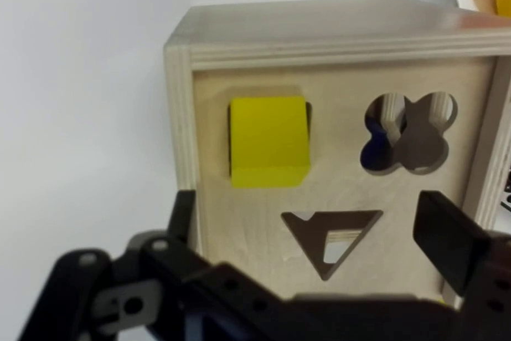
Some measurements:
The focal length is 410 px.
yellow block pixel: (270, 138)
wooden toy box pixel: (247, 246)
